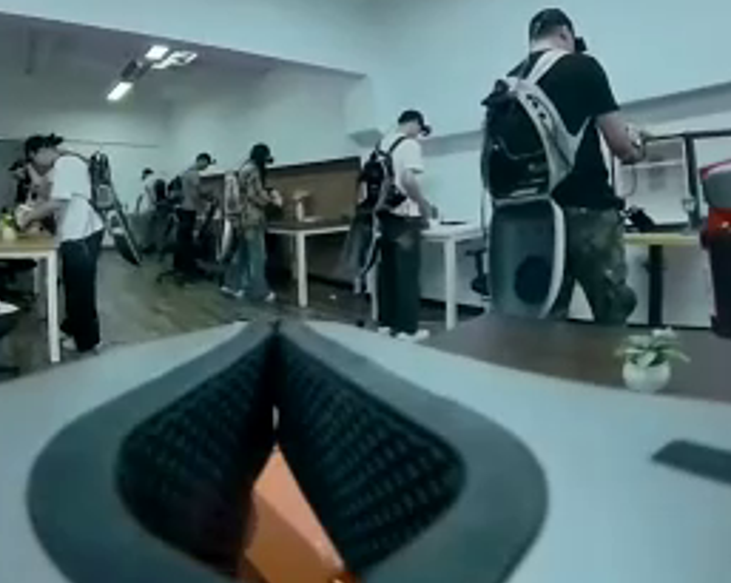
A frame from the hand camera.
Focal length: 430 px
### How far back from the lens is point (339, 83)? Measure in feet.
about 13.2 ft

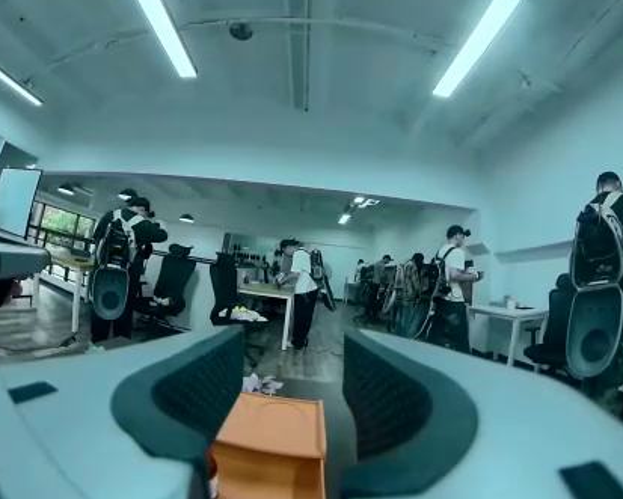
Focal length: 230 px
### How far back from the lens is point (338, 190)? Measure in feet.
about 9.5 ft

